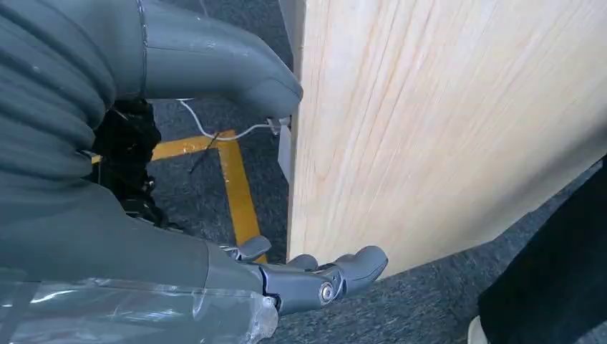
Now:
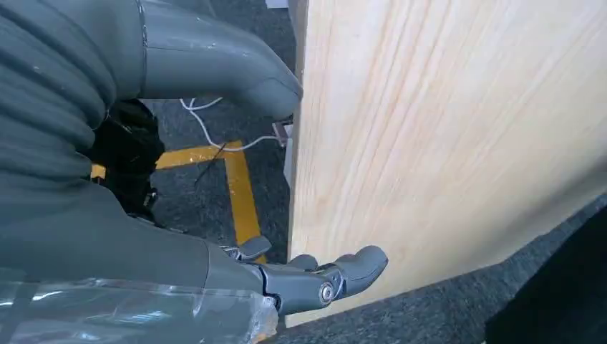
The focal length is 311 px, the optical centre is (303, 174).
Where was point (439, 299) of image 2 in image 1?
[434, 278]
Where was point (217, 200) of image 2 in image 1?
[212, 189]
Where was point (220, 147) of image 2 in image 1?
[213, 137]
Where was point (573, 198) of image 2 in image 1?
[560, 174]
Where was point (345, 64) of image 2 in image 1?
[343, 37]
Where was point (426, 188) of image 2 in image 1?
[421, 164]
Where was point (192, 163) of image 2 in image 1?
[186, 154]
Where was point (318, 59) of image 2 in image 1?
[318, 32]
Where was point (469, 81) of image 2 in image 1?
[462, 54]
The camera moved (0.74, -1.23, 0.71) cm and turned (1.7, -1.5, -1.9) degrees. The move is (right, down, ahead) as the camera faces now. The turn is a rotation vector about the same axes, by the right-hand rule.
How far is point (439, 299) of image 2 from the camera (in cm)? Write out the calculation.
Match in image 1: (434, 278)
Lens distortion: small
Without the rotation = (434, 278) rotated by (-1.7, 1.5, 1.9) degrees = (441, 294)
Parallax in y = 294 - 299 = -5 px, too small to triangulate
Depth by eye ~ 76.8 cm
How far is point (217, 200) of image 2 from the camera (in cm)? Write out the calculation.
Match in image 1: (212, 189)
Lens distortion: small
Without the rotation = (212, 189) rotated by (-1.7, 1.5, 1.9) degrees = (220, 195)
Parallax in y = 195 - 200 = -5 px, too small to triangulate
Depth by eye ~ 86.7 cm
